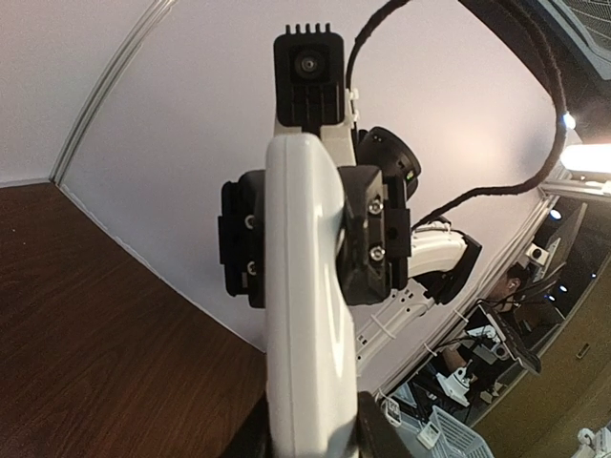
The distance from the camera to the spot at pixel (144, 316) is 0.511 meters.
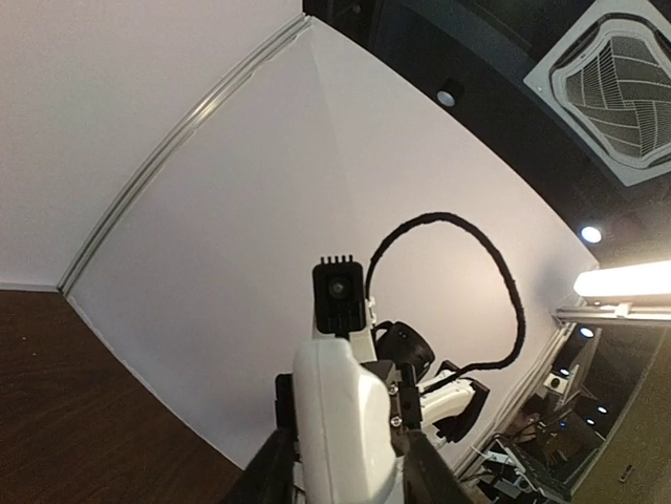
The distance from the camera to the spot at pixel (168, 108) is 0.681 meters.
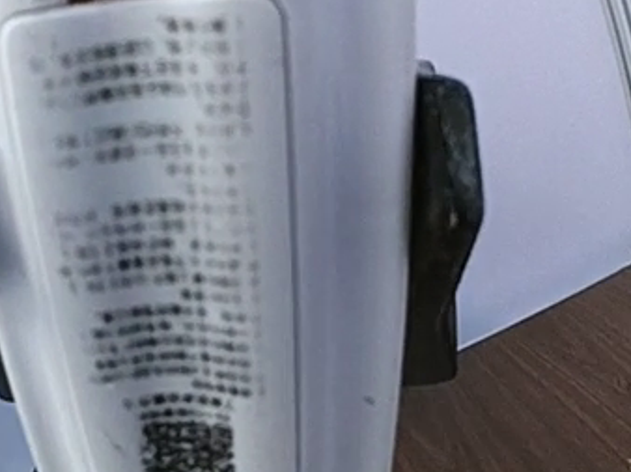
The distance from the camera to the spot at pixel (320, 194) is 0.063 meters.
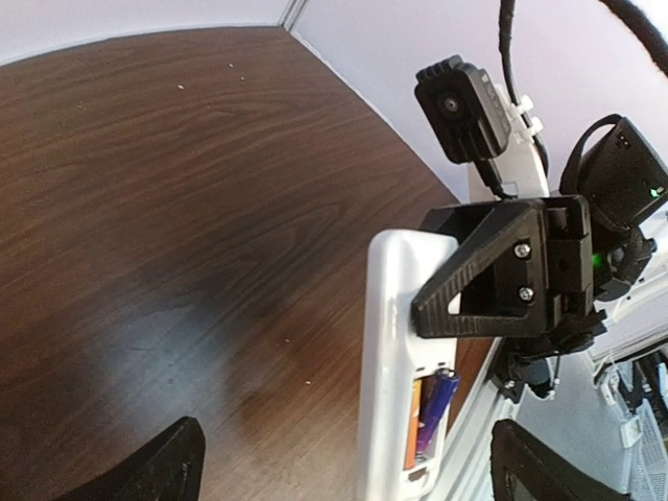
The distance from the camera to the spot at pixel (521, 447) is 0.074 meters.
